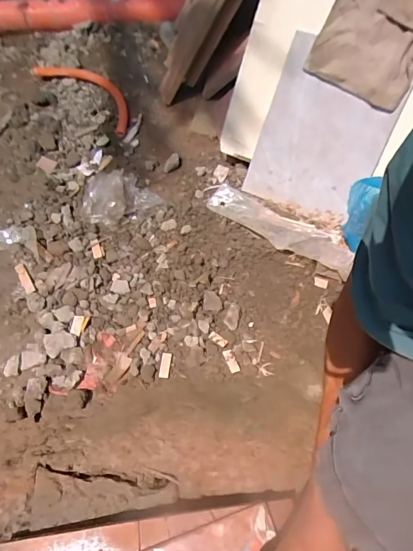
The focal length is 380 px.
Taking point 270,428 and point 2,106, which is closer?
point 270,428

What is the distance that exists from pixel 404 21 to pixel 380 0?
0.052m

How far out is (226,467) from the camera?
525mm

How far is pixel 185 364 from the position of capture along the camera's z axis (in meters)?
0.643

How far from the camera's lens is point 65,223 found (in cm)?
79.2

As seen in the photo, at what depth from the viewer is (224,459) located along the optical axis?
1.745 feet

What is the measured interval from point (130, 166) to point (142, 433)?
57.8cm

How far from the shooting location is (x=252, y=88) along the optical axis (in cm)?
72.2

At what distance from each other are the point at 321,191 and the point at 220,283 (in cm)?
26.3

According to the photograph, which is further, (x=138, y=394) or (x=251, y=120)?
(x=251, y=120)

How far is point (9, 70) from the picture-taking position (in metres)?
1.043

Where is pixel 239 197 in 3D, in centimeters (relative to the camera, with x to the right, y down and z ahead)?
(6.7, -16.1, 77.2)

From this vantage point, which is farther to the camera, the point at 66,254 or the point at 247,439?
the point at 66,254

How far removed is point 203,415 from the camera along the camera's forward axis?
1.896ft

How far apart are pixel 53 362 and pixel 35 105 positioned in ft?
2.297

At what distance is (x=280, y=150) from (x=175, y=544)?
0.647m

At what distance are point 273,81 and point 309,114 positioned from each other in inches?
4.70

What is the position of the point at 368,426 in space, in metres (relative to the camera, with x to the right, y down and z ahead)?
(0.087, 0.082, 0.203)

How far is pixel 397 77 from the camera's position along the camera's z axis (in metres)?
0.599

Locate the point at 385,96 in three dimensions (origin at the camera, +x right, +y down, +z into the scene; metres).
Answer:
(0.293, -0.294, 0.617)

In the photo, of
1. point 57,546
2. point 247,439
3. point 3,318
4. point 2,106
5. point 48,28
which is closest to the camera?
point 57,546

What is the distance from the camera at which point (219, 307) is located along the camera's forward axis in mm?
676

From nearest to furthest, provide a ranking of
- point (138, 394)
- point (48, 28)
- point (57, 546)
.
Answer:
point (57, 546), point (138, 394), point (48, 28)
